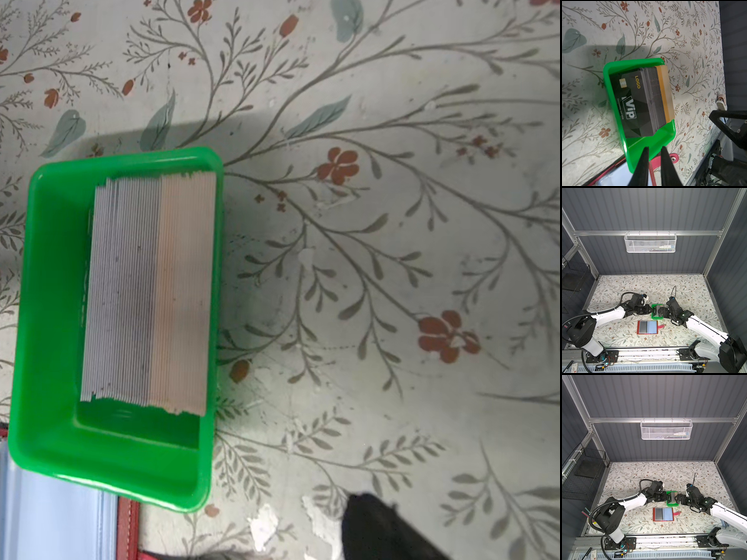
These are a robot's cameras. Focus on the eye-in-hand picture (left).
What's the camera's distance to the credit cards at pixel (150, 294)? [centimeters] 15.6 centimeters.
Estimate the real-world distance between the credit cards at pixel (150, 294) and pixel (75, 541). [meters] 0.130 meters.
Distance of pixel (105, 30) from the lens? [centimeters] 22.2 centimeters.
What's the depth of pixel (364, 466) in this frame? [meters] 0.186 meters.
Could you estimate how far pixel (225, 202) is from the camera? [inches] 8.0 inches.
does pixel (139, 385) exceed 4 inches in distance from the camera Yes.
